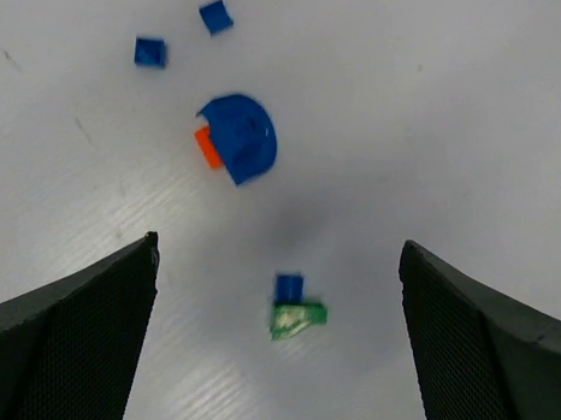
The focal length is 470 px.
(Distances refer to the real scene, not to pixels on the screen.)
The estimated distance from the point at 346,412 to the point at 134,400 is 0.13 m.
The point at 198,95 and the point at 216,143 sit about 0.04 m from each other.
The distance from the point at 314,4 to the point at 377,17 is 0.04 m.
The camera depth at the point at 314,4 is 0.28 m.
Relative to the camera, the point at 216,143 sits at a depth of 0.26 m.
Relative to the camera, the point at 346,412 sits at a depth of 0.29 m.
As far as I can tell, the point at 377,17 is 0.29 m from the camera.
